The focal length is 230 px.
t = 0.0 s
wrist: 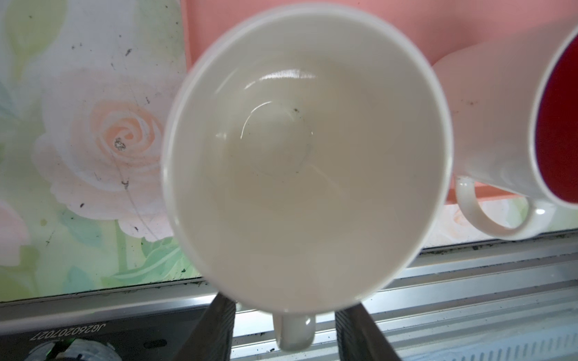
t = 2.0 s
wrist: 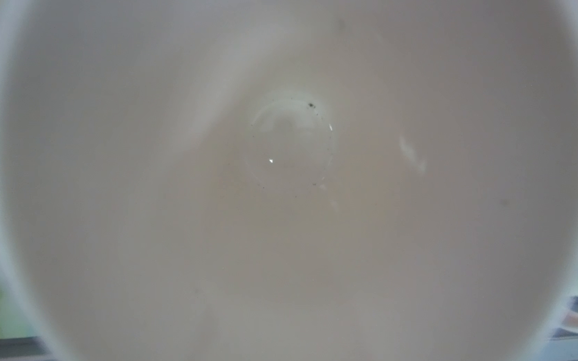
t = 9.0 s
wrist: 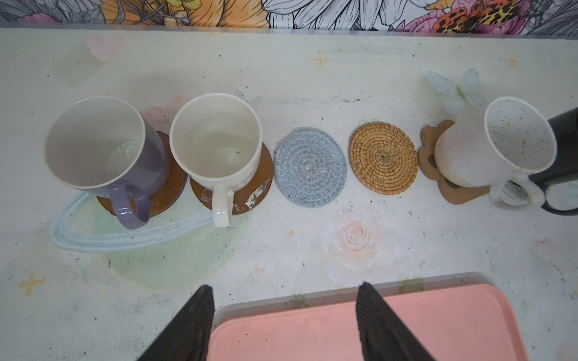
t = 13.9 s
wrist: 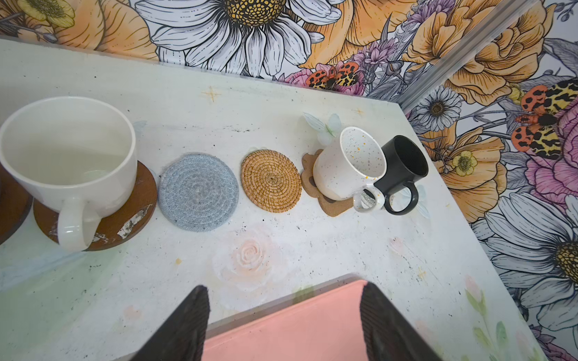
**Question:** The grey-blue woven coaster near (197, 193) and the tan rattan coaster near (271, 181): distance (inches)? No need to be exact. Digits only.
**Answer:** 4

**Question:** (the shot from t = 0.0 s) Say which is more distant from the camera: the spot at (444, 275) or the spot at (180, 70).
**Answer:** spot at (444, 275)

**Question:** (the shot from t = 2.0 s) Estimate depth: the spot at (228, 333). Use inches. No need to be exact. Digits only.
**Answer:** 3

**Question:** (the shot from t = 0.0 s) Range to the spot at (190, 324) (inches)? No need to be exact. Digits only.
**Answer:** 7

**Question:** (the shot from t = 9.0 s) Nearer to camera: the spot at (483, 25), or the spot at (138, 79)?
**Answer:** spot at (138, 79)

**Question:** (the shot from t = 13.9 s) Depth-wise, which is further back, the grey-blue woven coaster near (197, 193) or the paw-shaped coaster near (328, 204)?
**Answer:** paw-shaped coaster

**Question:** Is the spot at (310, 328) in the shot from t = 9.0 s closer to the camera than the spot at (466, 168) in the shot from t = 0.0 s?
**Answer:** No.

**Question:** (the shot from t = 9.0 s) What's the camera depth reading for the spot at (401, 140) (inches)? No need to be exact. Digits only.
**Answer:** 14

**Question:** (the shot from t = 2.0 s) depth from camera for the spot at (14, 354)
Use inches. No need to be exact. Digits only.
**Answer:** 7

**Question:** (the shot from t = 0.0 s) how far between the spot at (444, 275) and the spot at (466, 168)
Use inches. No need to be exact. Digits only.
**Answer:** 5

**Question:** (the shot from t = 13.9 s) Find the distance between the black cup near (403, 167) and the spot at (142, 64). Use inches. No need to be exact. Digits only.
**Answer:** 18

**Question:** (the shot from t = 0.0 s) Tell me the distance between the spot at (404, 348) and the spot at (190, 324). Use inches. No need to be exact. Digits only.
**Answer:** 8

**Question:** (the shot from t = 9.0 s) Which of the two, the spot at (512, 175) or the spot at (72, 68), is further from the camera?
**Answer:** spot at (72, 68)

